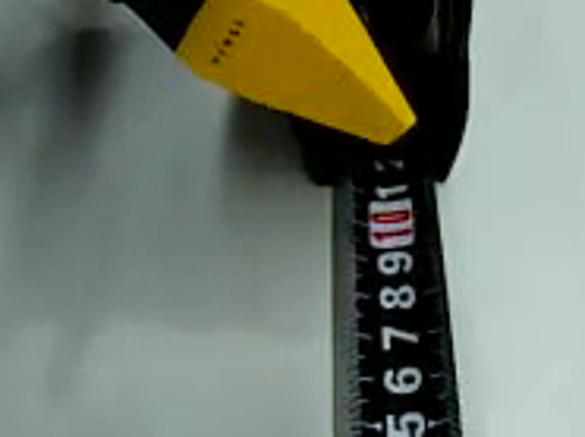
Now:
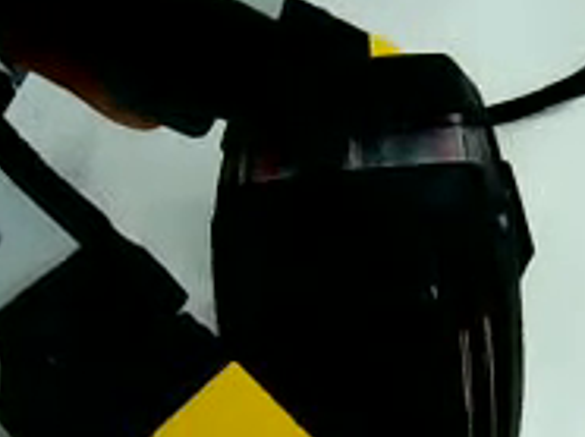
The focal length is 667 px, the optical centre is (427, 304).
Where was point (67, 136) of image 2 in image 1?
out of view
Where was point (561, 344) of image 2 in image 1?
[514, 46]
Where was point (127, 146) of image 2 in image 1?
out of view
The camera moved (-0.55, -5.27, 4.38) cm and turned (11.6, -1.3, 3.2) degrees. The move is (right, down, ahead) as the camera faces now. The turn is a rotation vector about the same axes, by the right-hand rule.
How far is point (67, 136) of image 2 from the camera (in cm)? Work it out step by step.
Same point in image 1: out of view, so can't triangulate
Estimated depth ≈ 25.7 cm
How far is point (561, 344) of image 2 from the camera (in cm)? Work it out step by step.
Same point in image 1: (514, 46)
Lens distortion: too large to triangulate
Estimated depth ≈ 17.1 cm
